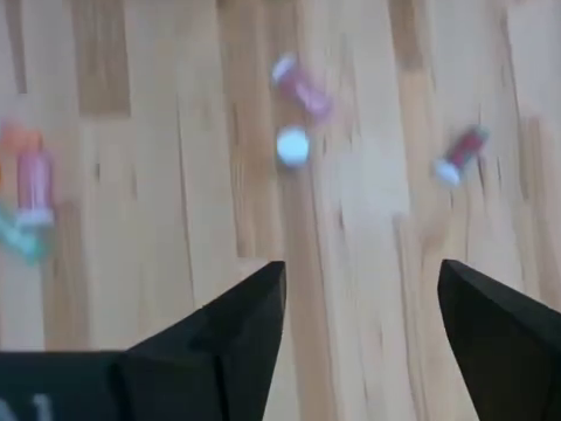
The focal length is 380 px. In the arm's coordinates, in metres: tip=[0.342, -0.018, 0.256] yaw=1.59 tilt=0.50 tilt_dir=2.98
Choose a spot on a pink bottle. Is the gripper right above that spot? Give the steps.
Pink bottle: at (291, 77)
Where the gripper would land: (314, 265)
Error right in the picture ≈ -0.025 m
Error up in the picture ≈ 0.183 m
Picture right, in the arm's axes = (cos(yaw), sin(yaw)) = (cos(1.59), sin(1.59)) = (-0.019, 1.000)
Picture up, in the arm's axes = (-sin(yaw), cos(yaw)) = (-1.000, -0.019)
Move = error right × picture right + error up × picture up = -0.025 × (-0.019, 1.000) + 0.183 × (-1.000, -0.019) = (-0.183, -0.028) m
Target = tip + move = (0.342, -0.018) + (-0.183, -0.028) = (0.159, -0.046) m
Distance to move = √((-0.183)² + (-0.028)²) = 0.185 m
Lined up (within 0.02 m)? 0.185 ≥ 0.02, so no
